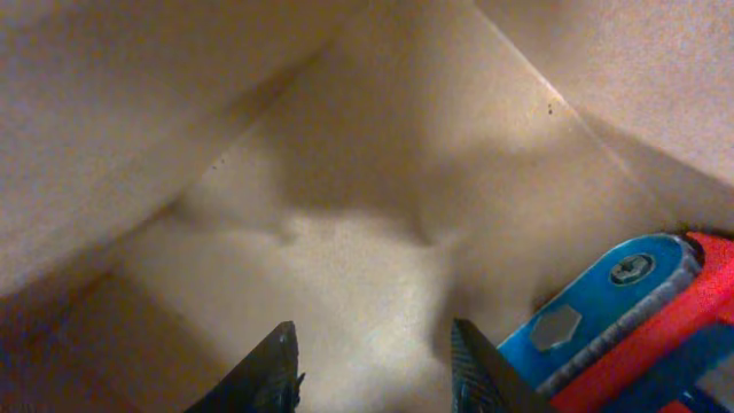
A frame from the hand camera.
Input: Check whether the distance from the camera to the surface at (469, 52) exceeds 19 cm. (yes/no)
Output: No.
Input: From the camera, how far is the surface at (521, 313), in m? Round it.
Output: 0.12 m.
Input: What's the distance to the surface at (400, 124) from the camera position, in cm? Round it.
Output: 12 cm.
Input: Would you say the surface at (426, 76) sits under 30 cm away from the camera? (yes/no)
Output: Yes.
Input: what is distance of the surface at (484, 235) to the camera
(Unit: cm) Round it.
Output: 13 cm.
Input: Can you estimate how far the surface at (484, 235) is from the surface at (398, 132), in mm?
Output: 45 mm.
